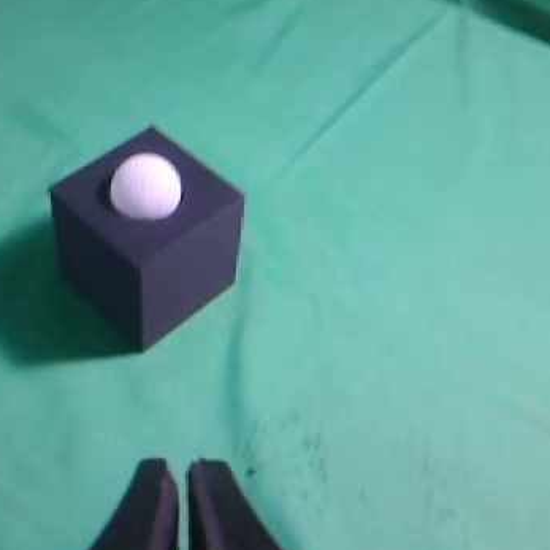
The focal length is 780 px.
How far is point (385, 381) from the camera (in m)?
0.470
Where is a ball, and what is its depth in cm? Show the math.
Pixel: (146, 179)
Edges: (111, 187), (181, 187)
Apparent size = 181 - 111 = 70 px
True size ≈ 3.9 cm
Distance = focal length * true size / apparent size = 780 * 3.9 / 70 = 43.5 cm
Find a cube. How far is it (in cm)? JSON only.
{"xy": [146, 275], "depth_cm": 42.4}
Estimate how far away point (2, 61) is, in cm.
66.5
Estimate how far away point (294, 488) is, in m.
0.424
